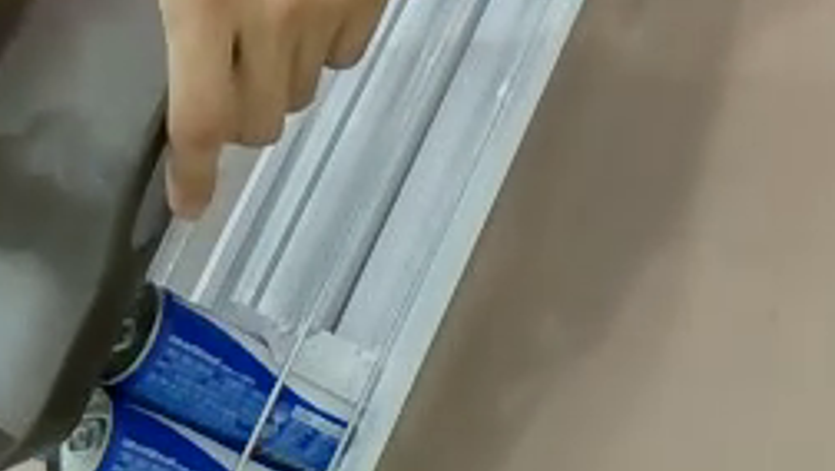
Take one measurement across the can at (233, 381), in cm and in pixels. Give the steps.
Real size: about 4.9 cm
Endpoints: (207, 435), (254, 340)
Size in pixels = sqrt((254 - 207)^2 + (435 - 340)^2) = 106 px
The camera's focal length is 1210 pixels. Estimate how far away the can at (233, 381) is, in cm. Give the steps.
Depth = focal length * real size / size in pixels = 1210 * 4.9 / 106 = 55.9 cm
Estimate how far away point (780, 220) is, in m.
0.487
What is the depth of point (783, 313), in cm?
46.7
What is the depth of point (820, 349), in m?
0.449
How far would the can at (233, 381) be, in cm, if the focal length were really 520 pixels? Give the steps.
Depth = focal length * real size / size in pixels = 520 * 4.9 / 106 = 24.0 cm
